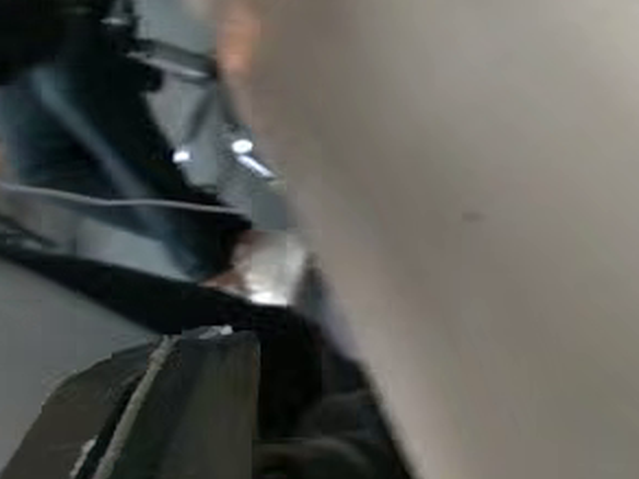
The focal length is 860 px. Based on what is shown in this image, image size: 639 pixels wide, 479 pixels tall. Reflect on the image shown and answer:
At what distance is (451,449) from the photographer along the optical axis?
22.3 centimetres

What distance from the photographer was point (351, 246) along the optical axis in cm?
27.0

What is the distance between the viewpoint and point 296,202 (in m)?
0.29

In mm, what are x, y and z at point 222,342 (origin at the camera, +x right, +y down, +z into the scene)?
(-10, 11, 92)

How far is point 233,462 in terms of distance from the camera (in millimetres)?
94

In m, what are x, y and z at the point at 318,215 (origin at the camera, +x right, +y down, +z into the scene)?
(0.000, -0.008, 0.285)

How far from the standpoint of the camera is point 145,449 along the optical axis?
0.234 ft

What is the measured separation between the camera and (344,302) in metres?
0.27

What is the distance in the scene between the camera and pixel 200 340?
0.295 ft

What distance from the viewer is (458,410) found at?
0.23 meters

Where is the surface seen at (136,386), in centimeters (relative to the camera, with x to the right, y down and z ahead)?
(-1.6, 1.3, 7.9)

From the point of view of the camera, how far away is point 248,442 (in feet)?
0.33
